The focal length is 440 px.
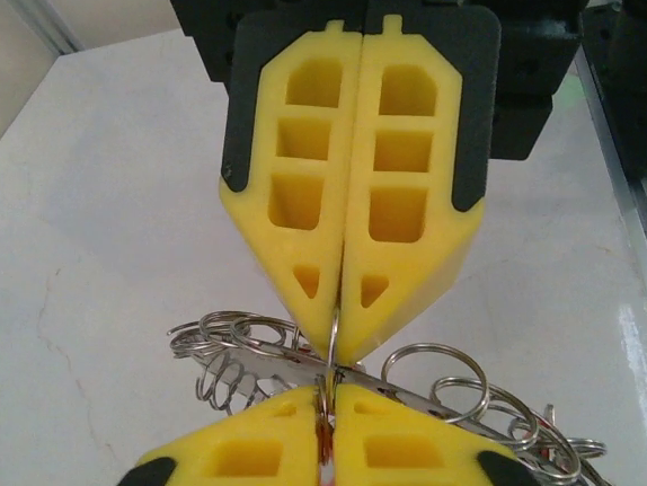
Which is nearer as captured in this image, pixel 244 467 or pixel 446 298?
pixel 244 467

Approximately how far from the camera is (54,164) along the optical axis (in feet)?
1.717

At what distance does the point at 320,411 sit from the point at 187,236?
0.338 meters

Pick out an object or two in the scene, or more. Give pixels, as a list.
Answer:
- keyring (432, 400)
- key (322, 456)

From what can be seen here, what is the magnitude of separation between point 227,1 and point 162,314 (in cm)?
29.5

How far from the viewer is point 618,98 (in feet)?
1.111

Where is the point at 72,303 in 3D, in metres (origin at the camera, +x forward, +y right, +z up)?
(0.389, -0.223, -0.054)

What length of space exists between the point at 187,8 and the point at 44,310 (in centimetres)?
37.9

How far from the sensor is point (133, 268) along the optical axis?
0.392 meters

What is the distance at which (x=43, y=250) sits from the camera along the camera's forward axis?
0.440 m

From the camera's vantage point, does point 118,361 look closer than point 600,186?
No

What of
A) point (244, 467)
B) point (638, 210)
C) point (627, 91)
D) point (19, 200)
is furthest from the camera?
point (19, 200)

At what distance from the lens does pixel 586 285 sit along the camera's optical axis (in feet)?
0.907

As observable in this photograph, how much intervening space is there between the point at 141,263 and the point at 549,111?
356 mm

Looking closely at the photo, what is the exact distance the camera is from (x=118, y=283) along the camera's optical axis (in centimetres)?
38.7

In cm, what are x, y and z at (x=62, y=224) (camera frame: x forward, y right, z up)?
(45.5, -27.1, 1.9)

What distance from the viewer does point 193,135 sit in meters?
0.478

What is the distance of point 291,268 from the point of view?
83 mm
